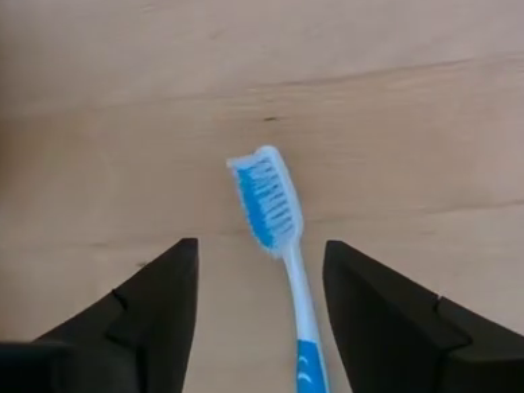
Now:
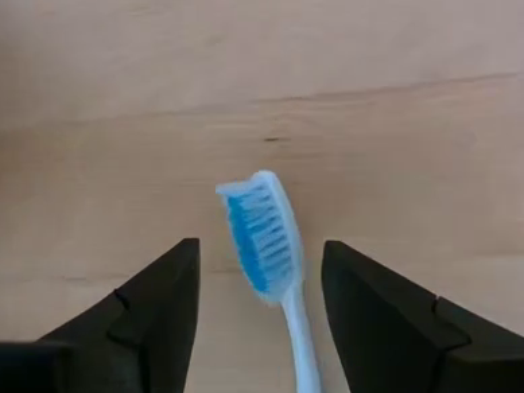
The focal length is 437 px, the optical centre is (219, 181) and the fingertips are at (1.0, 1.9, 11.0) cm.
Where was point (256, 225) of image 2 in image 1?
[262, 192]
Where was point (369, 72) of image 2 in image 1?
[352, 59]
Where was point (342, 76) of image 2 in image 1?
[330, 63]
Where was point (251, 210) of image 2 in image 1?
[257, 179]
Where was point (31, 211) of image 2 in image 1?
[59, 187]
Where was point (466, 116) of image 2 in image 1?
[434, 95]
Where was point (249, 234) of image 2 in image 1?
[257, 200]
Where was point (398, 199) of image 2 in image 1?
[381, 165]
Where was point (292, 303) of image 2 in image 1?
[292, 254]
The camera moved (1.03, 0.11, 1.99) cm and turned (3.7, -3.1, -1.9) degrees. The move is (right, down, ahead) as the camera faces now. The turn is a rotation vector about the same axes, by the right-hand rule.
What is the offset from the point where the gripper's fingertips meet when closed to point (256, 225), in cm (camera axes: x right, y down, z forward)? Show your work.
Same point in image 1: (262, 192)
Lens distortion: small
Without the rotation = (262, 192) rotated by (-3.7, 3.1, 1.9) degrees = (285, 222)
Parallax in x = 285 - 256 = 29 px
Pixels from centre = 285 - 219 = 66 px
Depth = (focal length × move right - pixels from centre × move ahead) / parallax = (437 × 1.03 - 66 × 1.99) / 29 = (450.11 - 131.34) / 29 = 318.77 / 29 = 11.0 cm
Right of the camera = (x - centre x) × depth / focal length = (256 - 219) × 11.0 / 437 = 0.9 cm
Down from the camera = (y - centre y) × depth / focal length = (225 - 181) × 11.0 / 437 = 1.1 cm
From the fingertips = (right, down, depth) - fingertips = (0.9, 1.1, 11.0) - (1.0, 1.9, 11.0) = (-0.1, -0.8, 0.0) cm
Would closing now pinch that exact spot? yes
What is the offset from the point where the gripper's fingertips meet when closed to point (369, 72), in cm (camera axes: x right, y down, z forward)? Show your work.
Same point in image 1: (352, 59)
Lens distortion: small
Without the rotation = (352, 59) rotated by (-3.7, 3.1, 1.9) degrees = (380, 92)
Parallax in y = 92 - 72 = 20 px
Pixels from centre = 92 - 181 = -89 px
Depth = (focal length × move down - pixels from centre × move ahead) / parallax = (437 × 0.11 - (-89) × 1.99) / 20 = (48.07 - (-177.11)) / 20 = 225.18 / 20 = 11.3 cm
Right of the camera = (x - centre x) × depth / focal length = (369 - 219) × 11.3 / 437 = 3.9 cm
Down from the camera = (y - centre y) × depth / focal length = (72 - 181) × 11.3 / 437 = -2.8 cm
From the fingertips = (right, down, depth) - fingertips = (3.9, -2.8, 11.3) - (1.0, 1.9, 11.0) = (2.9, -4.7, 0.3) cm
Would closing now pinch that exact spot? no
